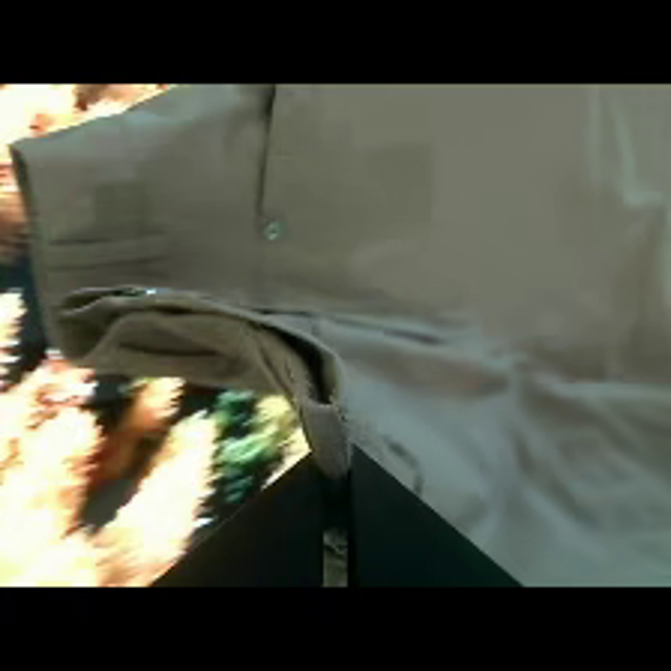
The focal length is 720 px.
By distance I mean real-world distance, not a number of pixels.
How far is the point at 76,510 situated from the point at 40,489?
1.8 centimetres

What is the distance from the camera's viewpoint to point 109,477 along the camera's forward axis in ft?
1.031

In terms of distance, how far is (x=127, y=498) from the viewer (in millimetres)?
315

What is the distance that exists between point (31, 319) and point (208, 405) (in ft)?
0.280

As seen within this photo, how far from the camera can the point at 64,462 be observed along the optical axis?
1.019 feet

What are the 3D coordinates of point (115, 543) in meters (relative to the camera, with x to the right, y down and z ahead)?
(-0.086, 0.085, 0.312)

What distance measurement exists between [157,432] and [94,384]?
1.37 inches

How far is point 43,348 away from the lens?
31.4 centimetres

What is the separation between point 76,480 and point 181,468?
0.045m

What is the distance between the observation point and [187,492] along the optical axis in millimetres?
320

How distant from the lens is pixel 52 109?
1.085 ft

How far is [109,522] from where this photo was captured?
312mm

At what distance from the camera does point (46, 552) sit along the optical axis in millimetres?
304

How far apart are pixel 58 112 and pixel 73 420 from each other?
14.2cm

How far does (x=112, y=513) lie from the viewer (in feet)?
1.026

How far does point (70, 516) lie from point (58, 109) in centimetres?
18.5

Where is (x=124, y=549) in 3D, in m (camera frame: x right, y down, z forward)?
(-0.082, 0.088, 0.312)

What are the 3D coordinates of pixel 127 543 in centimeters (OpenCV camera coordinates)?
(-8.1, 8.5, 31.3)
